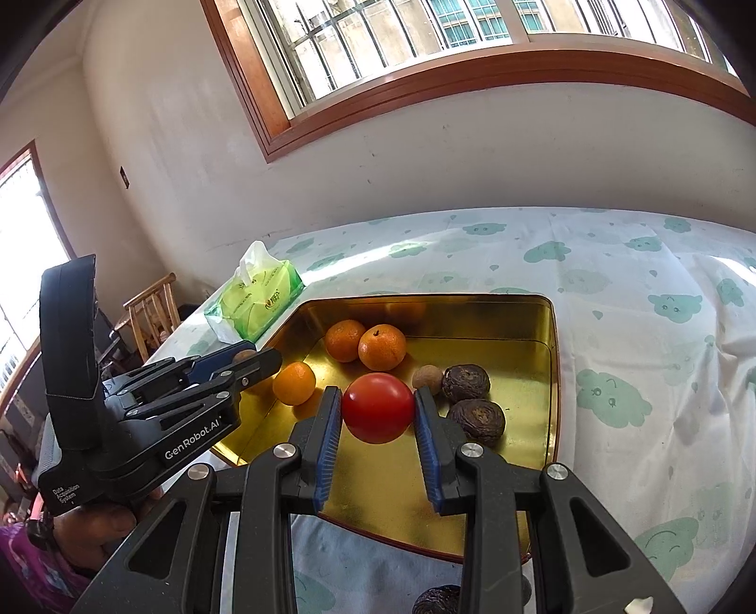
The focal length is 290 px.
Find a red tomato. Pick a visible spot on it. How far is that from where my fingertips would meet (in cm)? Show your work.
Where the fingertips would meet: at (379, 401), depth ≈ 12.9 cm
Red tomato: at (376, 404), depth ≈ 10.9 cm
Forward = object depth - fingertip depth = 10.9 - 12.9 = -2.0 cm
Right of the fingertips ≈ -0.1 cm
Down from the fingertips ≈ -0.5 cm
Total distance = √(forward² + right² + down²) = √((-2.0)² + (-0.1)² + (-0.5)²) = 2.1 cm
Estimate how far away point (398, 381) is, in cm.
11.8
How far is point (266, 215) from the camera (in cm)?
95.0
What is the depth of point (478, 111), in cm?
42.7
